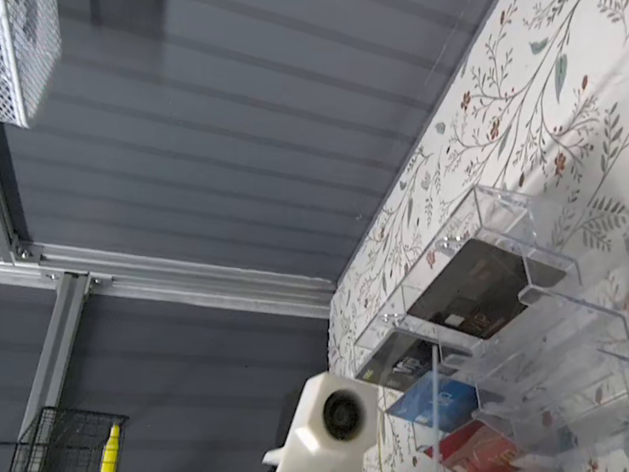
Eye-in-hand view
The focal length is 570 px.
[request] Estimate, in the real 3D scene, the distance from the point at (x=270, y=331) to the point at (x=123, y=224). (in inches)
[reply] 10.4 in
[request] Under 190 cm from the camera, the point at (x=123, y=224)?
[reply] yes
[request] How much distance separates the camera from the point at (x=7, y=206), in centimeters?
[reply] 85.2 cm
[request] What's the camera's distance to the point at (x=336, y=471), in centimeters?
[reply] 26.2 cm
